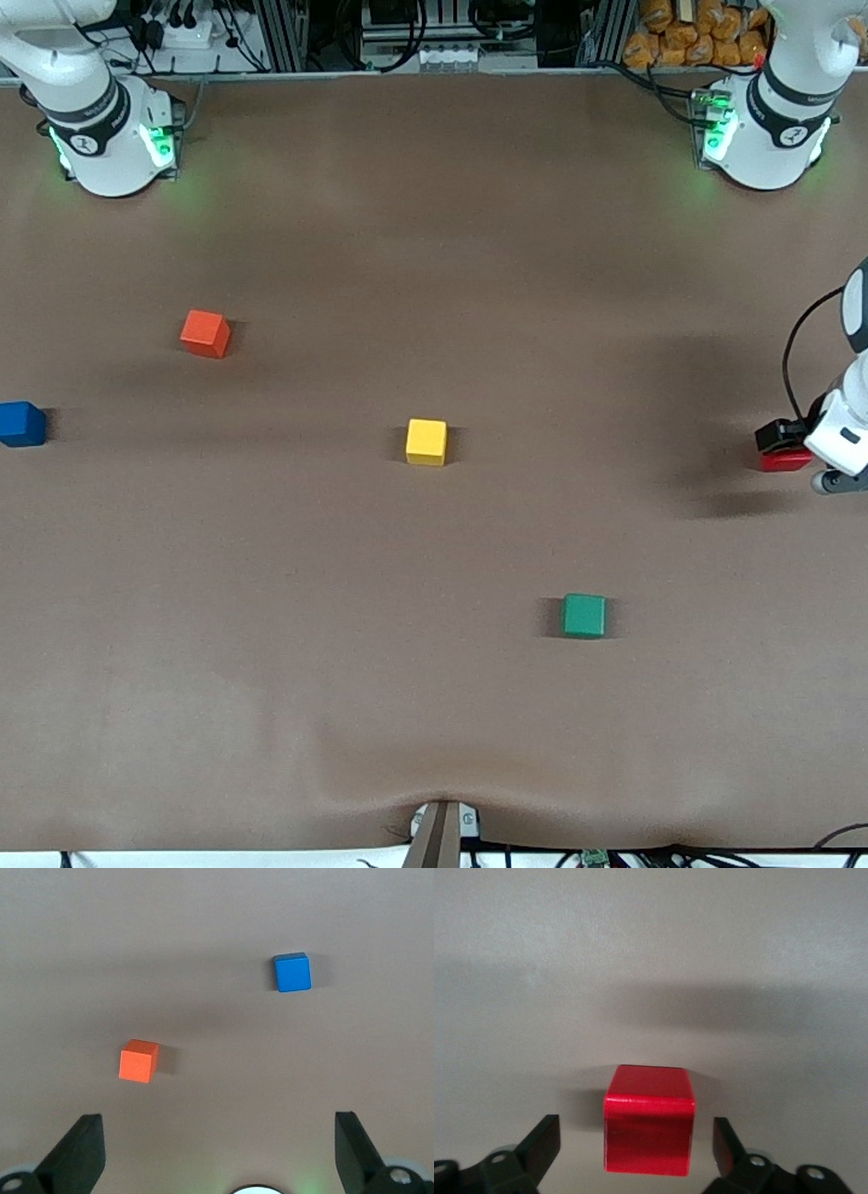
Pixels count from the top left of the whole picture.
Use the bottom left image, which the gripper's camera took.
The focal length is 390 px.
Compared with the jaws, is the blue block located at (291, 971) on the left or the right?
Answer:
Right.
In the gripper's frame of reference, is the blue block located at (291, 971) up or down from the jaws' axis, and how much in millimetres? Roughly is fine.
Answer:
17 millimeters up.
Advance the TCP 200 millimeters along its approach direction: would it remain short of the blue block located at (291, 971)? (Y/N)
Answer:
Y.
